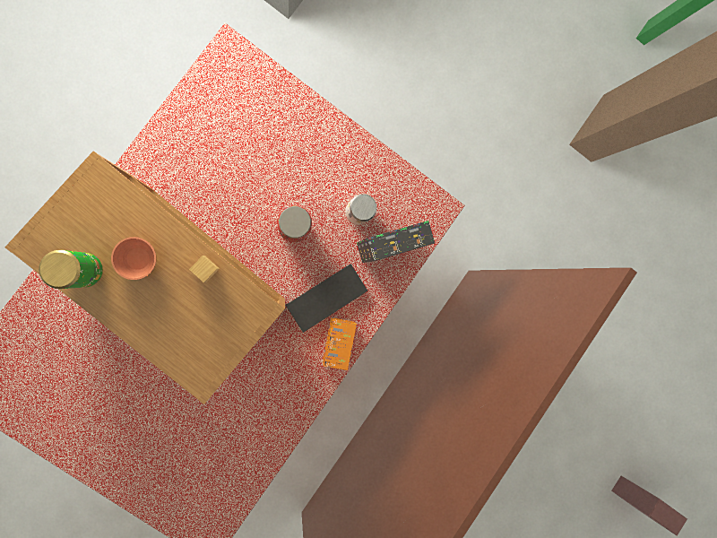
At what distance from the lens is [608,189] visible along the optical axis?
2.46m

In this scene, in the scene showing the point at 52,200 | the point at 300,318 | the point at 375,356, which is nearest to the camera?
the point at 52,200

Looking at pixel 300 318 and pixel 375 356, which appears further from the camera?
pixel 375 356

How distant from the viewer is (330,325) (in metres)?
1.50

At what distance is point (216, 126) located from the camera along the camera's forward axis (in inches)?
58.53

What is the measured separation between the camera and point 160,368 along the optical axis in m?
1.04

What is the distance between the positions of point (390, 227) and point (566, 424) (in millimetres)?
1476

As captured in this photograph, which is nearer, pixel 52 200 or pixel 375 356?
pixel 52 200

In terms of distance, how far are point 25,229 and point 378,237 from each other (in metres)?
0.75

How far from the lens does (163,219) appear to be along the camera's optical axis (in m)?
1.04

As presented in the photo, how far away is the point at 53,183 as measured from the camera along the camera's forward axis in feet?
7.03

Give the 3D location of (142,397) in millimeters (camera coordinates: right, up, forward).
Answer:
(-586, -350, 1454)

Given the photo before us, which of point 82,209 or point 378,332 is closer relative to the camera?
point 82,209

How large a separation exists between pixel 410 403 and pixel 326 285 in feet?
2.30

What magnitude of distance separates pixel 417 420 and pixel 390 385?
20.09 inches

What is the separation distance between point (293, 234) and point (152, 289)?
424 millimetres

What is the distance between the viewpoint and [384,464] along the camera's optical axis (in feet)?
5.91

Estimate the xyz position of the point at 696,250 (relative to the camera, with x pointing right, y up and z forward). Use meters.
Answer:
(1.595, 0.087, 2.522)

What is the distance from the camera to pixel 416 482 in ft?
4.97

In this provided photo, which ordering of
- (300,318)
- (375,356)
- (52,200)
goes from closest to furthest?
(52,200) → (300,318) → (375,356)

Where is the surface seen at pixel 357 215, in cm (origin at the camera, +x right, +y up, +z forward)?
(-0.4, 14.2, 142.7)

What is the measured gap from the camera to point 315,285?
1.51 metres

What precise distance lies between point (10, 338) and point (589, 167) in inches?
91.58
